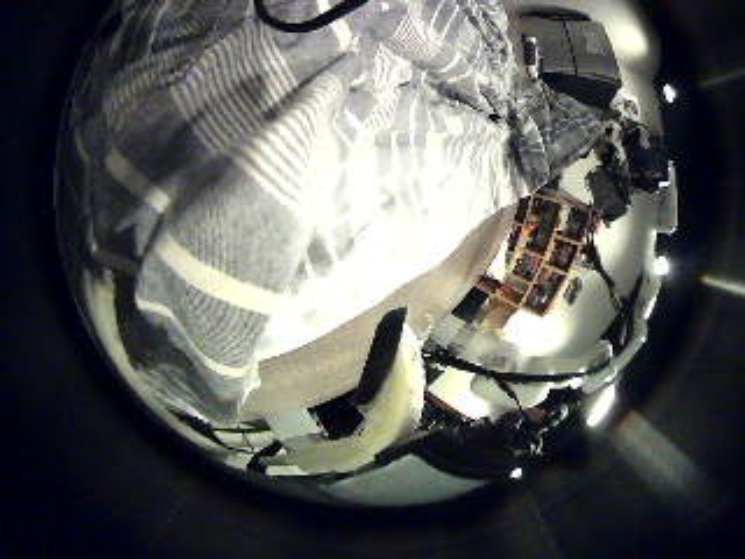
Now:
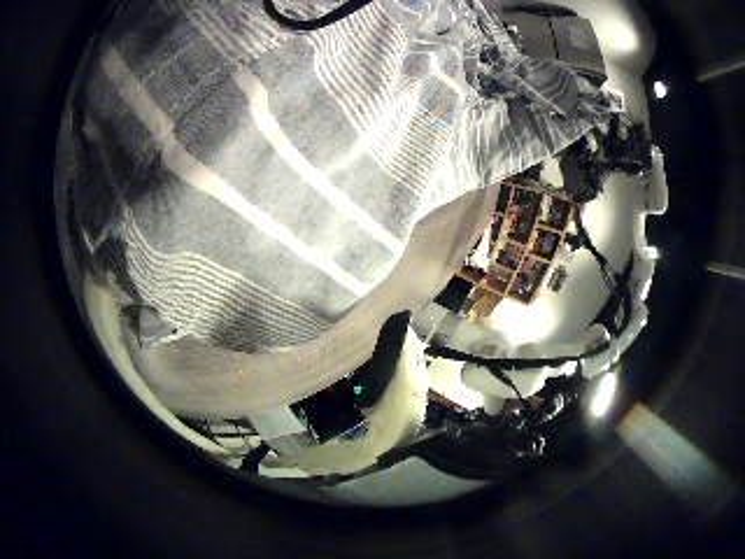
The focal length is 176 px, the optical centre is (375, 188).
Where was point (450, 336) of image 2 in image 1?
[464, 347]
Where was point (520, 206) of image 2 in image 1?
[539, 215]
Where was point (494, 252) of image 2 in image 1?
[511, 263]
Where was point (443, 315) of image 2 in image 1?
[459, 327]
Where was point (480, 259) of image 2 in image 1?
[497, 270]
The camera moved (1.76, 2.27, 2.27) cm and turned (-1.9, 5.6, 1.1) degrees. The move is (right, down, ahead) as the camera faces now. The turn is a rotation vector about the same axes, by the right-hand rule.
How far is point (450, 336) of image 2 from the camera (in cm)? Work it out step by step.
Same point in image 1: (464, 347)
Lens distortion: too large to triangulate
Depth ≈ 32.2 cm
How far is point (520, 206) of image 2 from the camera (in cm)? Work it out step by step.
Same point in image 1: (539, 215)
Lens distortion: too large to triangulate
Depth ≈ 179.8 cm
